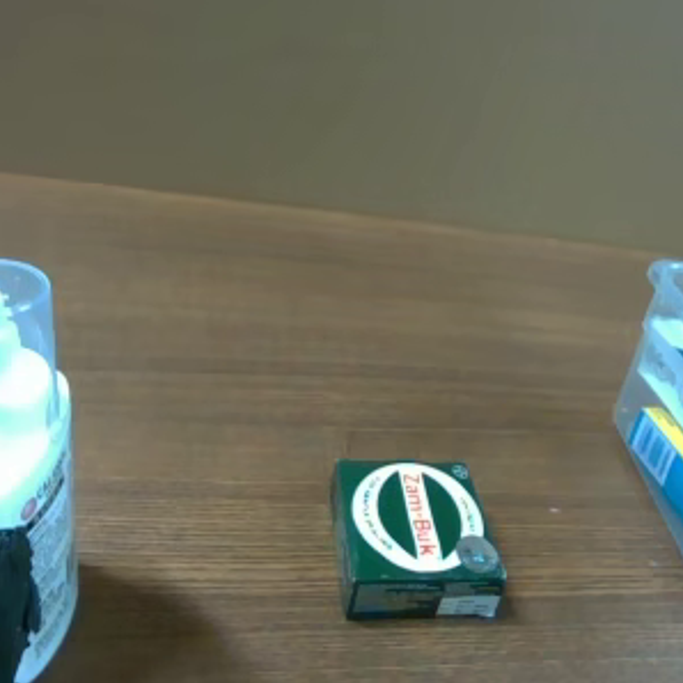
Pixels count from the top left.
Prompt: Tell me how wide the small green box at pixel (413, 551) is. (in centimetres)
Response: 6.1 cm

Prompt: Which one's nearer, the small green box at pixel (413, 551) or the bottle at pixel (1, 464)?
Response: The bottle

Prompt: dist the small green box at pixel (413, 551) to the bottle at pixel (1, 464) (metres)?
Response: 0.157 m

